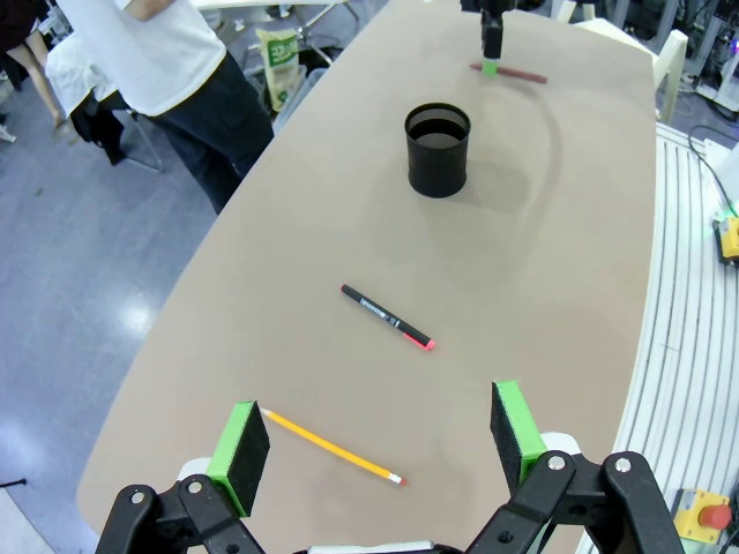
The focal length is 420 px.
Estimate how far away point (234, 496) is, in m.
0.108
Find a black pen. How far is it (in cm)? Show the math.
Location: (411, 334)
Edge pixels: (341, 286), (432, 347)
Size in the image = sqrt((432 - 341)^2 + (347 - 286)^2) = 110 px
Actual size ≈ 13.4 cm
Distance from the camera = focal length * actual size / size in the image = 420 * 13.4 / 110 = 51.2 cm
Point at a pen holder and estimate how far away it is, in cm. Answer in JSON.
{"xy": [437, 127], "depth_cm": 52.8}
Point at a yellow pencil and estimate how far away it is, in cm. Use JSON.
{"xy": [363, 464], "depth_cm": 42.3}
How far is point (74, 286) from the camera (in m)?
1.785
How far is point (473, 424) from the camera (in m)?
0.432
